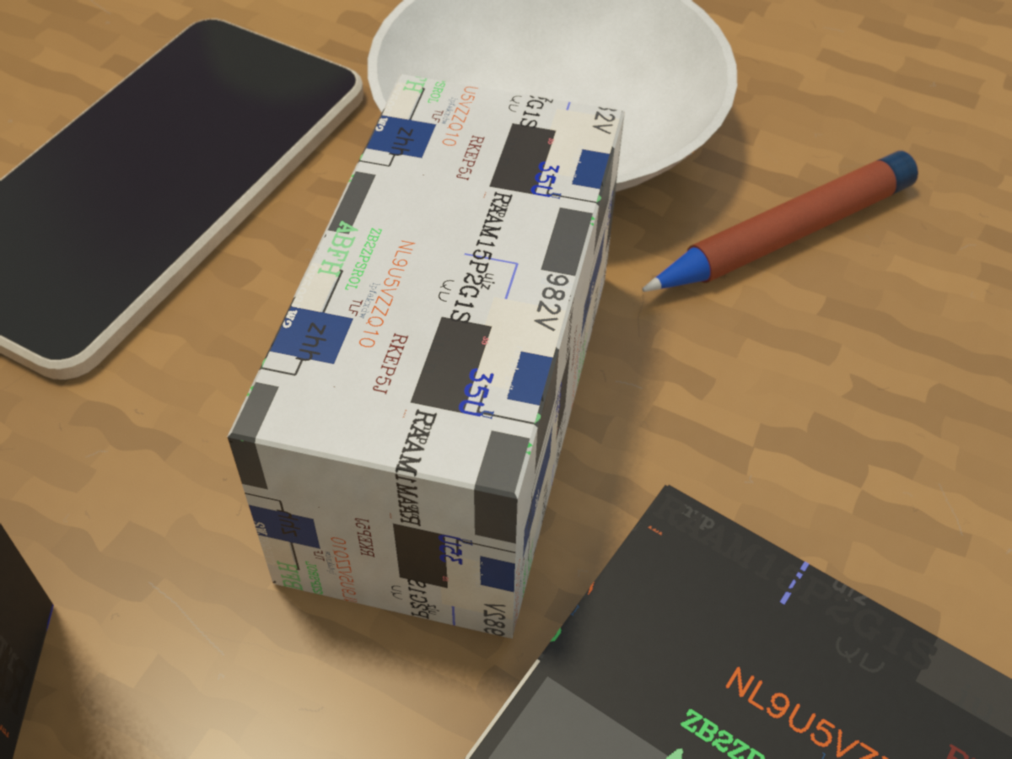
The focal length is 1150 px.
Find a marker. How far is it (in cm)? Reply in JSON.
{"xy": [789, 221], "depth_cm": 36.6}
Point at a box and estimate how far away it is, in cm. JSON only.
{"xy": [434, 356], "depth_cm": 25.9}
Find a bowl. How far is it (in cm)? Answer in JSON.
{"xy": [575, 63], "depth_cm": 42.5}
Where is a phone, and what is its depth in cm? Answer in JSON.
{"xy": [153, 186], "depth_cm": 37.7}
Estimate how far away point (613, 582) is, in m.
0.28
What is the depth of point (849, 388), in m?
0.34
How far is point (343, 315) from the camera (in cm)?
26.6
